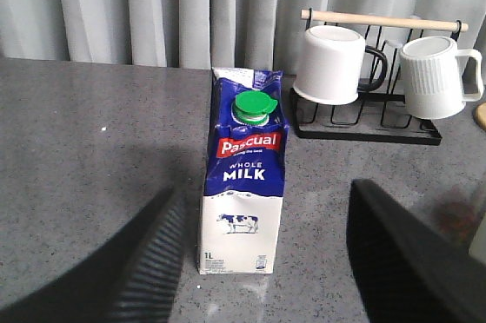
estimated width of the milk (metres) = 0.068
the milk depth value (metres) = 0.375
